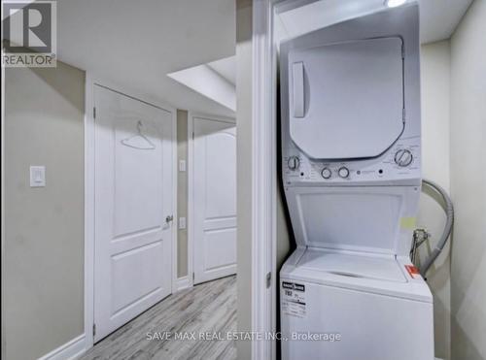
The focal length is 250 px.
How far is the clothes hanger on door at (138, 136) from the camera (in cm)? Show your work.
Opposite edges: (121, 143), (154, 144)
Actual size ≈ 32.1 cm
Size in pixels = sqrt((154 - 121)^2 + (144 - 143)^2) = 33 px
Depth = focal length * actual size / size in pixels = 250 * 32.1 / 33 = 243.2 cm
